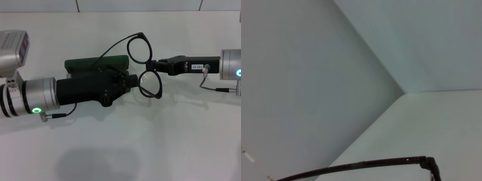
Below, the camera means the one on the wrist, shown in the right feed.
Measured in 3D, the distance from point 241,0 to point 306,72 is 20cm.
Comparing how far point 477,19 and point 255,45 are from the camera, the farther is point 255,45.
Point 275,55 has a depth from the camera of 78cm.
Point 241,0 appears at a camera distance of 74cm.
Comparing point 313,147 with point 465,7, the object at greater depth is point 313,147.
